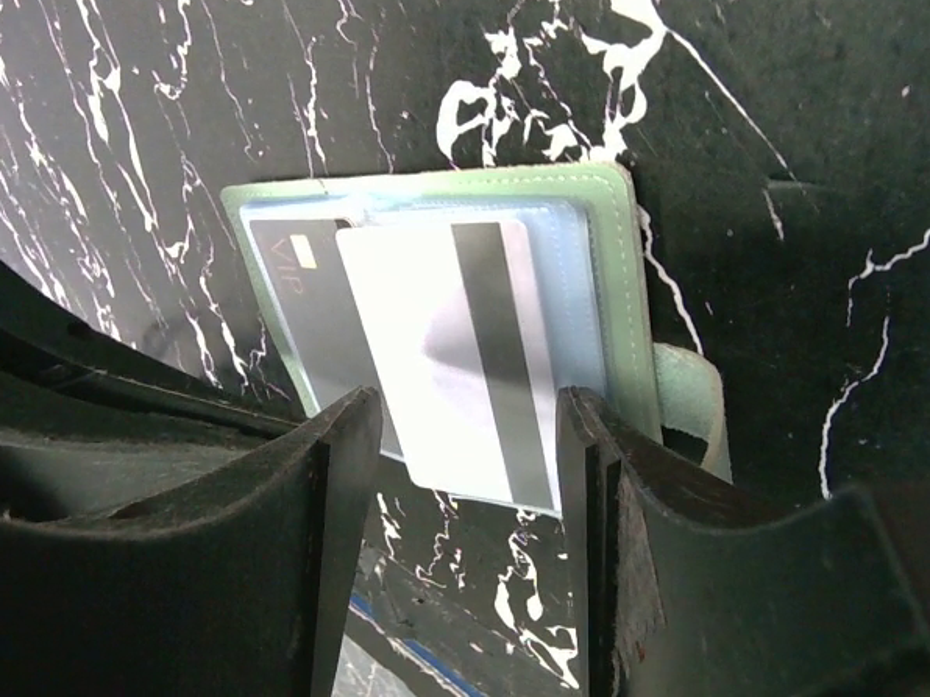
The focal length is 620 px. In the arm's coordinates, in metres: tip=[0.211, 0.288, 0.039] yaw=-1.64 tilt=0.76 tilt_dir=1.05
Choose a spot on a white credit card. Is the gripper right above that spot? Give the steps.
White credit card: at (445, 292)
Going straight down, the gripper lands at: (500, 373)
Offset right in the image ~ -0.016 m
Offset up in the image ~ 0.019 m
Image right, in the arm's axes = (cos(yaw), sin(yaw)) = (cos(-1.64), sin(-1.64)) = (-0.069, -0.998)
Image up, in the arm's axes = (-sin(yaw), cos(yaw)) = (0.998, -0.069)
Move = offset right * image right + offset up * image up = -0.016 * (-0.069, -0.998) + 0.019 * (0.998, -0.069) = (0.020, 0.015) m
New position = tip + move = (0.211, 0.288) + (0.020, 0.015) = (0.231, 0.303) m
Length of the move = sqrt(0.020**2 + 0.015**2) = 0.025 m
Lined up (within 0.02 m)? 0.025 >= 0.02, so no
